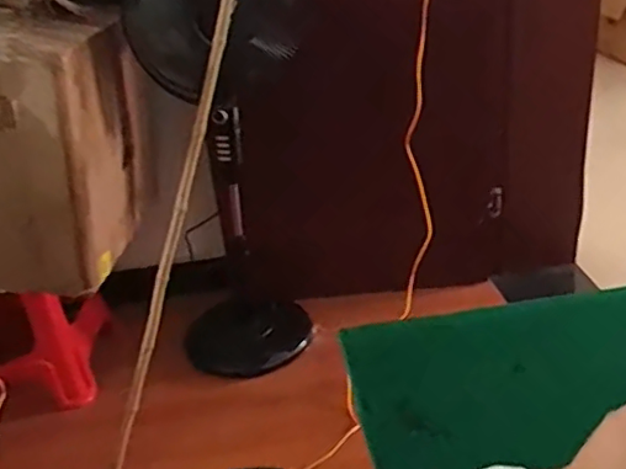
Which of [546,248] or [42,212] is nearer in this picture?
[42,212]

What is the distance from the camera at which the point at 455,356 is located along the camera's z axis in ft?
2.181

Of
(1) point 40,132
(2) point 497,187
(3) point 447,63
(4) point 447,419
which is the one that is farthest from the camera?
(2) point 497,187

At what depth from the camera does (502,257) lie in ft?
6.712

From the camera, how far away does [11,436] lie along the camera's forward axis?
1.647m

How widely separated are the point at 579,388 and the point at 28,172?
3.689 feet

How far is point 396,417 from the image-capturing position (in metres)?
0.607

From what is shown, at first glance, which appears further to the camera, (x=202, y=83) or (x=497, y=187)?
(x=497, y=187)

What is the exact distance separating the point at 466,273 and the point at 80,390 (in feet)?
3.675

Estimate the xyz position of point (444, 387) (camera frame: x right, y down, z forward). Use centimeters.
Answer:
(12.2, 14.2, 63.7)

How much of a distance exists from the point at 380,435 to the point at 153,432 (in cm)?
121.6

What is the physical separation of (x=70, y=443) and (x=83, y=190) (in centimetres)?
64.4

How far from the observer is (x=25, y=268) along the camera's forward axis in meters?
1.442

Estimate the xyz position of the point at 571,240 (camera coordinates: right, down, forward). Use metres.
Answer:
(0.768, 0.019, 2.034)

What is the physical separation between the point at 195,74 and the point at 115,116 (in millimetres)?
234

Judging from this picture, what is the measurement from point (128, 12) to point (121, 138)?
32.3cm

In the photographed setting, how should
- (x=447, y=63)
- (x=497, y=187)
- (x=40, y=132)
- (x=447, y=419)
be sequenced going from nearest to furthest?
1. (x=447, y=419)
2. (x=40, y=132)
3. (x=447, y=63)
4. (x=497, y=187)

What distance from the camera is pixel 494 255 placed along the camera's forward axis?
2.037 metres

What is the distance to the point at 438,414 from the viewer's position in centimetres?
61.6

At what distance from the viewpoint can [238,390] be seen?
180.3 cm

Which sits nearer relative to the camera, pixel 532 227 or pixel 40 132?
pixel 40 132

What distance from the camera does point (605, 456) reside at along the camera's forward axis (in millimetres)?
434

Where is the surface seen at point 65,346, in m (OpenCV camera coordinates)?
(-0.633, 0.289, 1.805)
